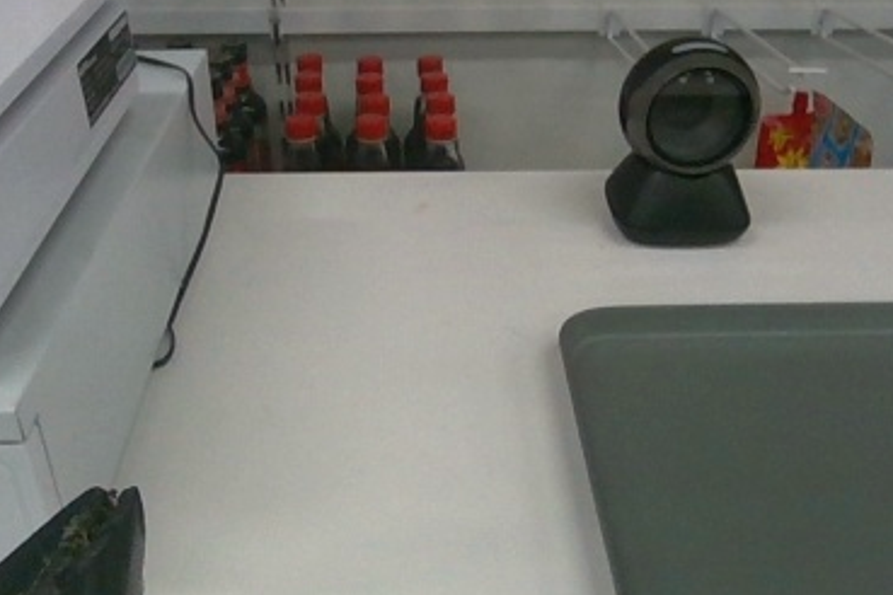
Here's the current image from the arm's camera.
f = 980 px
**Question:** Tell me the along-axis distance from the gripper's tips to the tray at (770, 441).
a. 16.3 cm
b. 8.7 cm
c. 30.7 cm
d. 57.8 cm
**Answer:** c

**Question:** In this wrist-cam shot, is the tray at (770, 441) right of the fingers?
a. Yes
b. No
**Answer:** a

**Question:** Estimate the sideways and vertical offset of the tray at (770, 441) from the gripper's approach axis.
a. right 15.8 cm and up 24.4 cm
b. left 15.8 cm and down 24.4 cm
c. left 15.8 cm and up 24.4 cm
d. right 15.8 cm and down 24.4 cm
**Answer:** d

